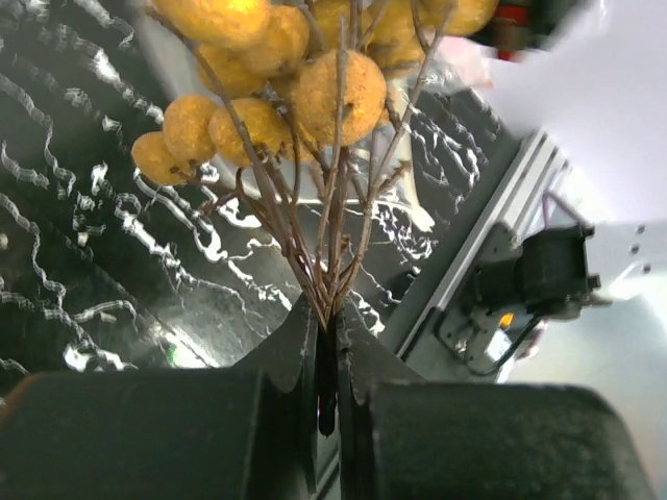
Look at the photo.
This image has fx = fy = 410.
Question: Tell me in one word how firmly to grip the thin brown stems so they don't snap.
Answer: Gently

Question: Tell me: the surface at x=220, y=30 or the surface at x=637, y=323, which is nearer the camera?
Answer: the surface at x=220, y=30

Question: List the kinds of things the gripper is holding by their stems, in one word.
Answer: Berries

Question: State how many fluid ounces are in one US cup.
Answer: There are 8 fluid ounces in one US cup.

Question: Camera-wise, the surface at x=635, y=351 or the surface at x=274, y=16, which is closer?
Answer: the surface at x=274, y=16

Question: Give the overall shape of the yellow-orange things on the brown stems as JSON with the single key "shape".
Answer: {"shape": "round"}

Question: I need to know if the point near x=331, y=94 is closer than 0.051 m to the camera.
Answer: no

